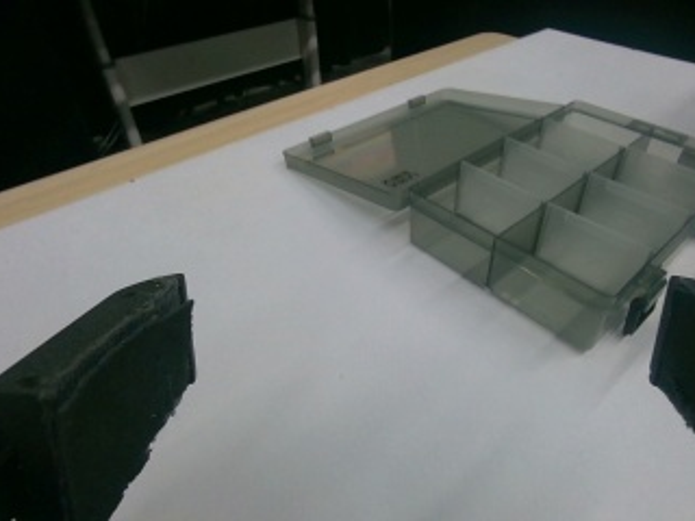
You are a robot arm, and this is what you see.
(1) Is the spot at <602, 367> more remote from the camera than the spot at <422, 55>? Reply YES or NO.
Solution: NO.
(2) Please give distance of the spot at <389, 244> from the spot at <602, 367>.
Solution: Around 140 mm.
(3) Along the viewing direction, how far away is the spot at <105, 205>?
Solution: Around 347 mm.
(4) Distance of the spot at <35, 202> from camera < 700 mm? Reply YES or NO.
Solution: YES.
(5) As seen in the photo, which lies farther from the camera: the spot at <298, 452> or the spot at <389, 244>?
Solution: The spot at <389, 244>.
